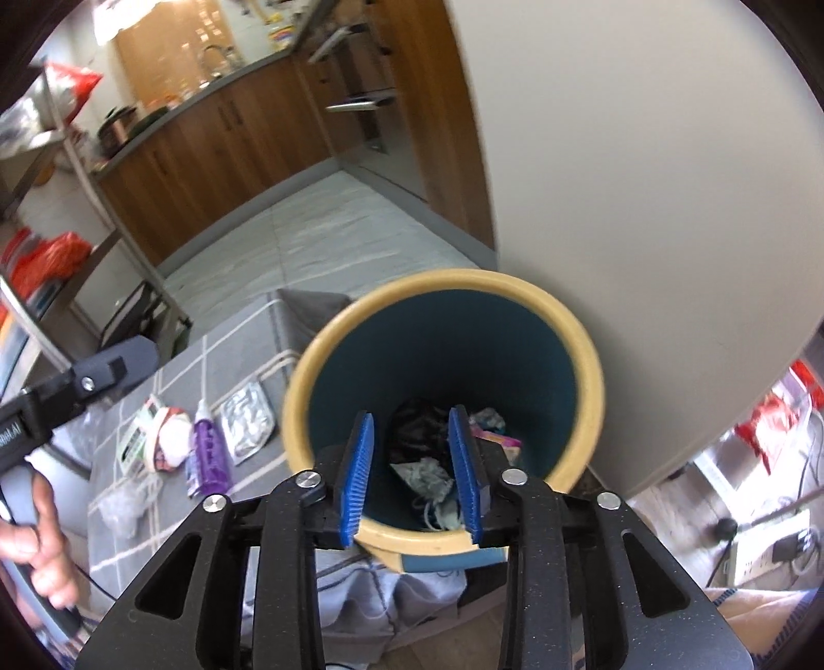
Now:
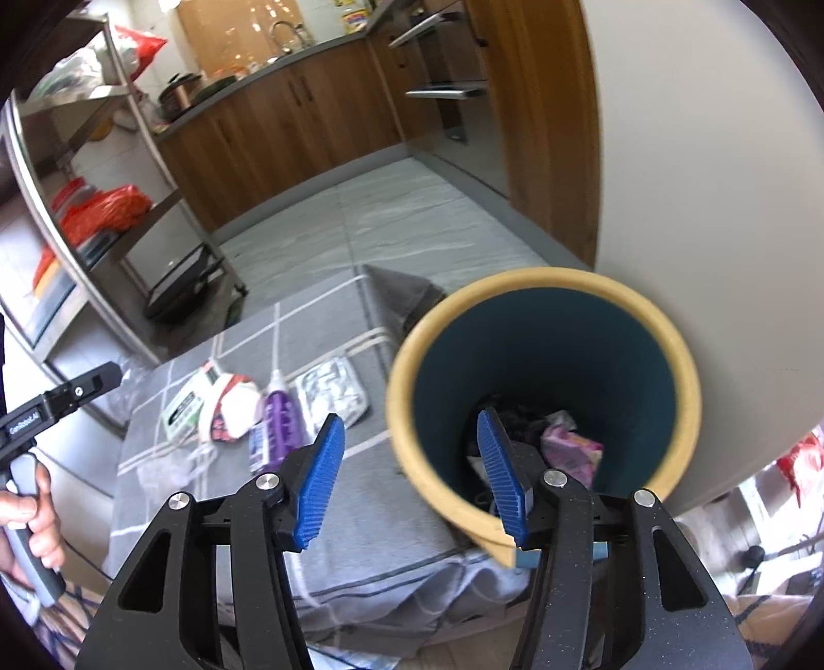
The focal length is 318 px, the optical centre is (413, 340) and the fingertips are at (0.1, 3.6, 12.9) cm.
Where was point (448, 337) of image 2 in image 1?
[345, 351]
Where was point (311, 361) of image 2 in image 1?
[231, 388]
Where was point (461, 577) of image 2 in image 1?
[376, 582]
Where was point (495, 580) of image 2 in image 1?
[422, 583]
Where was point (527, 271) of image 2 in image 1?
[422, 276]
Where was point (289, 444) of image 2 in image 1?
[212, 467]
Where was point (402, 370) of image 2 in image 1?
[297, 388]
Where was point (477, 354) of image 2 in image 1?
[382, 363]
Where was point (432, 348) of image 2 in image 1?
[328, 363]
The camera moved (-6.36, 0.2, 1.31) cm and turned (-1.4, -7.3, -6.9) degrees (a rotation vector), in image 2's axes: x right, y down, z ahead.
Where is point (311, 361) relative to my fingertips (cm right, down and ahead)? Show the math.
In image 1: (231, 388)
Lens distortion: too large to triangulate
Depth by eye ≈ 35.5 cm
Right of the camera ≈ -11.7 cm
Down from the camera ≈ 2.4 cm
From the fingertips = (right, down, depth) - fingertips = (-11.7, 2.4, 35.5) - (0.1, 3.6, 12.9) = (-11.8, -1.2, 22.6) cm
Between the fingers? no
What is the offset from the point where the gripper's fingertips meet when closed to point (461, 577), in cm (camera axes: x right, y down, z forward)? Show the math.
In image 1: (376, 582)
Lens distortion: too large to triangulate
Depth by eye ≈ 19.5 cm
Right of the camera ≈ 3.7 cm
Down from the camera ≈ 18.4 cm
From the fingertips = (right, down, depth) - fingertips = (3.7, 18.4, 19.5) - (0.1, 3.6, 12.9) = (3.6, 14.8, 6.6) cm
Between the fingers? no
